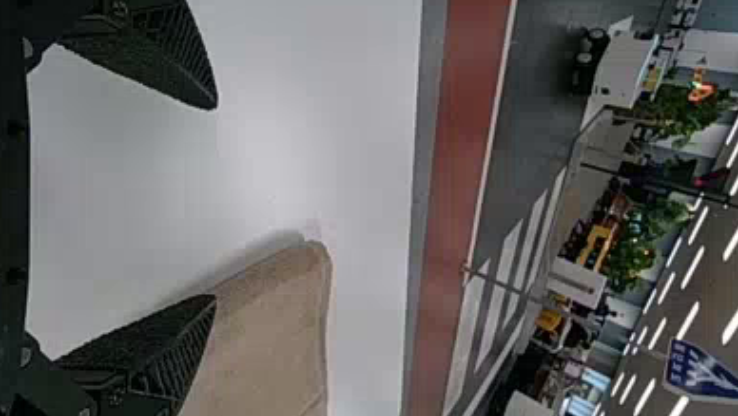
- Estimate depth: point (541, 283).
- 7.411m
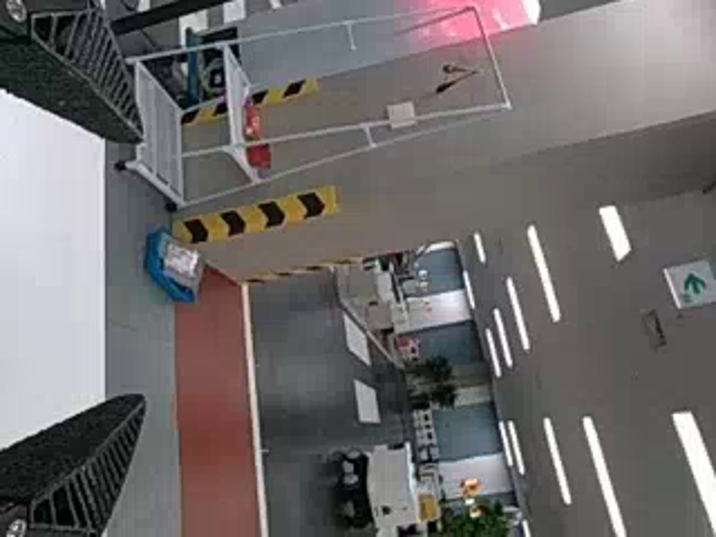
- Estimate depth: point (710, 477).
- 3.311m
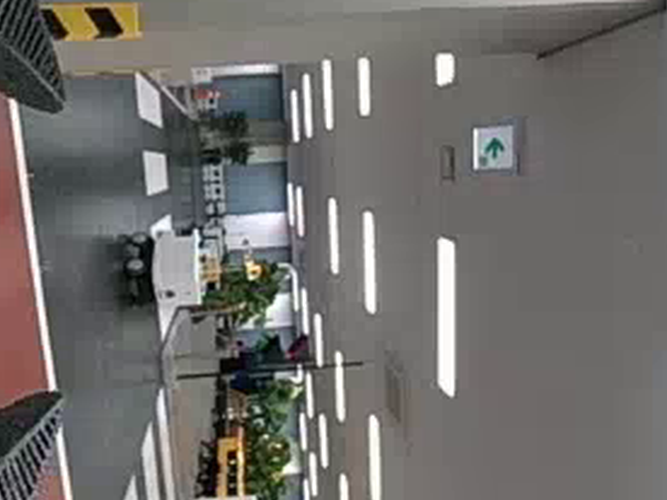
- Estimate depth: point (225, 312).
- 8.847m
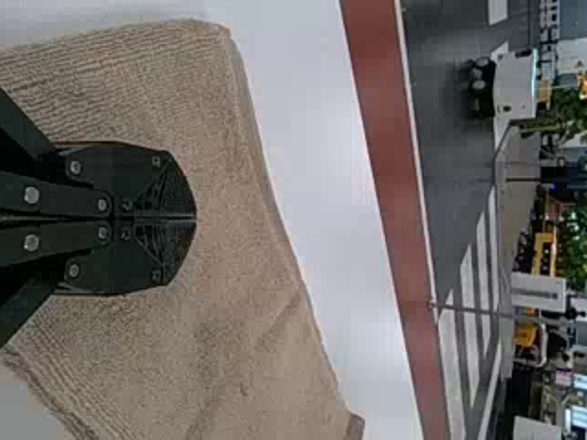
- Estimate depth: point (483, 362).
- 5.750m
